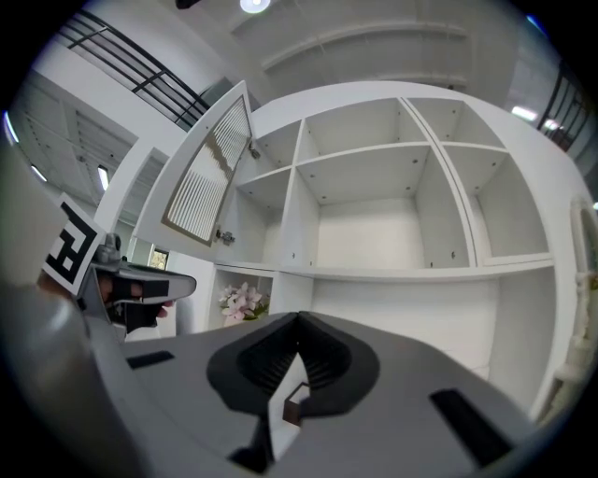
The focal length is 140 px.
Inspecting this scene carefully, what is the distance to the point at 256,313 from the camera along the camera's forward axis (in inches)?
16.19

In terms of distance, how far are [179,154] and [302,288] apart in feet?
1.57

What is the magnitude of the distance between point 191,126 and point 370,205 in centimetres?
269.3

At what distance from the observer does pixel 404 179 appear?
1.225ft

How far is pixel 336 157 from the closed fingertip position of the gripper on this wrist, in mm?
392

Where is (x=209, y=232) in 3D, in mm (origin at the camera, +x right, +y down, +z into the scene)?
(-288, -23, 406)

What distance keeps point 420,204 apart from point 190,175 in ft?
2.25

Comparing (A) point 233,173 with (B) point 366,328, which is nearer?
(B) point 366,328

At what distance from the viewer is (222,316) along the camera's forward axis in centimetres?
43.9

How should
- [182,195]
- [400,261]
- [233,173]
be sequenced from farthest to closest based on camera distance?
[233,173], [400,261], [182,195]

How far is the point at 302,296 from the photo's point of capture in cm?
41.8

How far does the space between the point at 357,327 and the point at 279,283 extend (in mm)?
258

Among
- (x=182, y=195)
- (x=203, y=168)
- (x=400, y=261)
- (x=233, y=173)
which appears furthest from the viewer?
(x=233, y=173)

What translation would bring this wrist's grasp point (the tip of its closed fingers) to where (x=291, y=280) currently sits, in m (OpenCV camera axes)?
(-0.014, 0.054, 0.259)

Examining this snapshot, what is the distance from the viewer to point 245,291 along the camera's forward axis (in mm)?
414

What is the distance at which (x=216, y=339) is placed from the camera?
56 millimetres

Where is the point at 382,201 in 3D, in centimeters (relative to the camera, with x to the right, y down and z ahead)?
(31.9, -15.1, 48.8)

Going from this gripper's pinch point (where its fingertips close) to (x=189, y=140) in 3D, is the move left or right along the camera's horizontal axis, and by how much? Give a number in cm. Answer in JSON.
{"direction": "left", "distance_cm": 25.3}

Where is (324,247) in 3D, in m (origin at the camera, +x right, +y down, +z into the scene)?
(0.096, 0.030, 0.540)

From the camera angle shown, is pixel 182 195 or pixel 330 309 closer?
pixel 182 195

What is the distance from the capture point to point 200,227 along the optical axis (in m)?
0.36

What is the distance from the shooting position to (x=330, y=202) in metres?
0.57

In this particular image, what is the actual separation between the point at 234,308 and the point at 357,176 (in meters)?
0.55

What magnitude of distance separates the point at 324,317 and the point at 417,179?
51.1cm

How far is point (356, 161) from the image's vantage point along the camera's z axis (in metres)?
0.35

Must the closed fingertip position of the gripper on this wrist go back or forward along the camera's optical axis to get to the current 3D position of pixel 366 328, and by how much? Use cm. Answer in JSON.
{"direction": "back", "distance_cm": 3.4}
